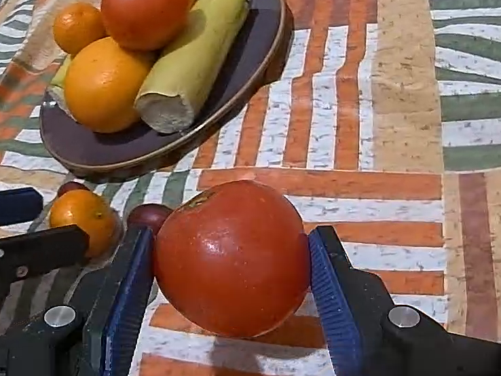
(1) Width of the red tomato located at (x=230, y=254) please. Use millimetres. A rough figure will do. Number only.
Solution: 43
(2) Find the depth of the red tomato located at (x=230, y=254). Use millimetres. A rough figure will do. Number only.
Solution: 104
(3) How much distance separates the camera from the dark plate in millimetres? A rough figure will do. Number only.
Solution: 238
(4) Please estimate how far the dark plate located at (x=128, y=153) lies from the red tomato located at (x=230, y=254). Use millimetres. A rough figure will do. Number only.
Solution: 148
